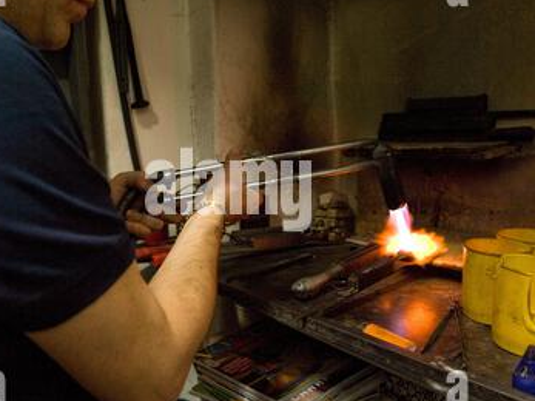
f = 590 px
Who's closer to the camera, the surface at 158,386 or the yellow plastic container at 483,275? the surface at 158,386
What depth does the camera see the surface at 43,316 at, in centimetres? 54.3 centimetres
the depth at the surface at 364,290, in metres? 1.105 metres
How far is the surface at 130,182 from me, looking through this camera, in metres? 1.043 metres
